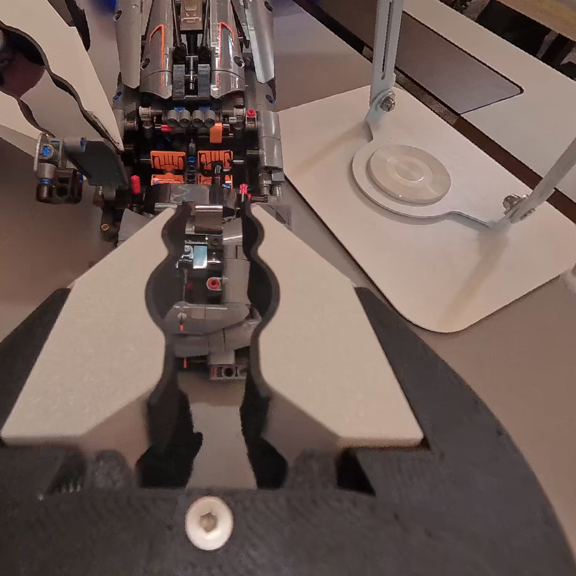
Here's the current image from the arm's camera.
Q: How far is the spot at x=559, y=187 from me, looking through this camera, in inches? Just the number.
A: 14.4
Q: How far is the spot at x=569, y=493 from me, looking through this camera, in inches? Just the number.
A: 9.5
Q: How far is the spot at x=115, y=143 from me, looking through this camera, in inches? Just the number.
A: 7.3
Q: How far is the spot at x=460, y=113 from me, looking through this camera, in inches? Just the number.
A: 15.7
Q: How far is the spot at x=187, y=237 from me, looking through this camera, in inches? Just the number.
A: 8.0
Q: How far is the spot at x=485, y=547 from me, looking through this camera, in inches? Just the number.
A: 2.4
